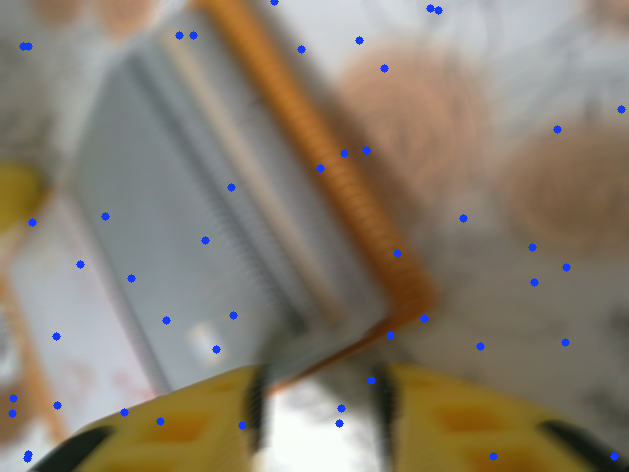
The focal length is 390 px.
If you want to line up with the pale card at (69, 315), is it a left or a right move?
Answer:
Left
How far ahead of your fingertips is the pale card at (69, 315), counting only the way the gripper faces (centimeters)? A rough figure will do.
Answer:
5 cm
